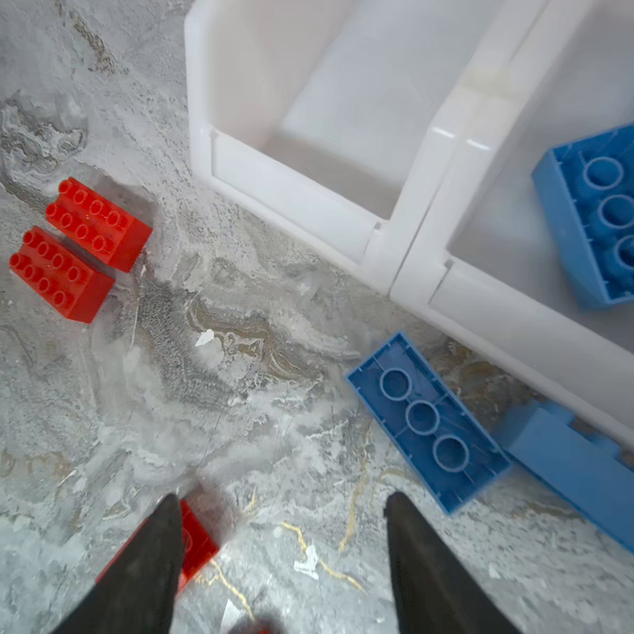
If depth is the z coordinate along the optical axis, pointing away from the lens, is the depth of the red lego near x=104, y=230 lower than that of the blue lego near x=457, y=458?
A: yes
B: no
B
If the screen darkens row by row starting at the top, which of the blue lego near x=457, y=458 or the red lego near x=104, y=230 goes dark first?
A: the blue lego
B: the red lego
B
Poking the blue lego near x=457, y=458 so it drifts toward the red lego near x=104, y=230: right or left side, as the camera sees it?
A: left
B: right
B
Which way, left or right in the image, would the blue lego near x=457, y=458 be shoved if the red lego near x=104, y=230 were pushed straight into it?
A: left
B: right
B
